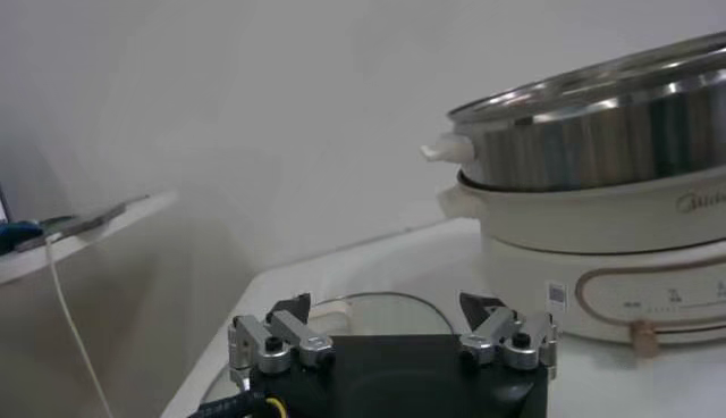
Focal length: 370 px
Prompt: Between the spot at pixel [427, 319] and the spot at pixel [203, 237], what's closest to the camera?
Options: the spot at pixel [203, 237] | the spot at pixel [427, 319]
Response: the spot at pixel [427, 319]

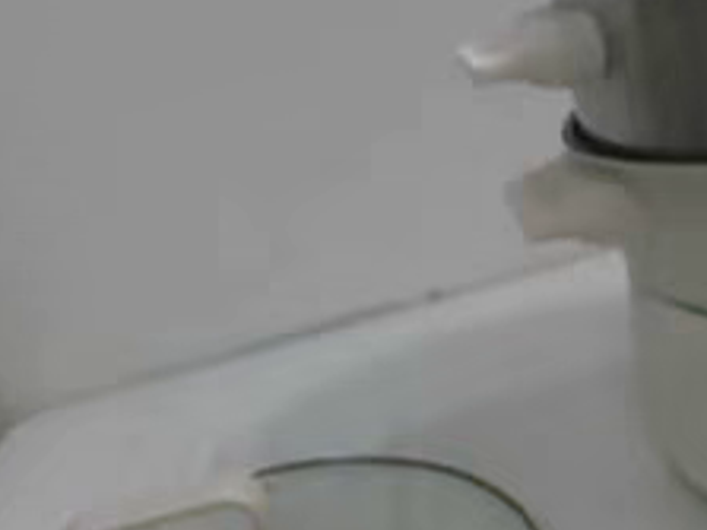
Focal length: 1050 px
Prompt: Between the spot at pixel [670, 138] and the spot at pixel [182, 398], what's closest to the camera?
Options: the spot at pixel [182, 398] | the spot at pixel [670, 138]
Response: the spot at pixel [670, 138]

